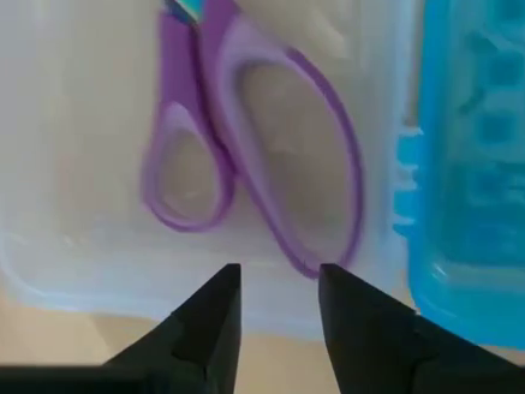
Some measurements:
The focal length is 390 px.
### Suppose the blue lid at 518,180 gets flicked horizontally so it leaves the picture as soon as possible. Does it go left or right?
right

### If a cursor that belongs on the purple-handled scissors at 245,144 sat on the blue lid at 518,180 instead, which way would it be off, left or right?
right

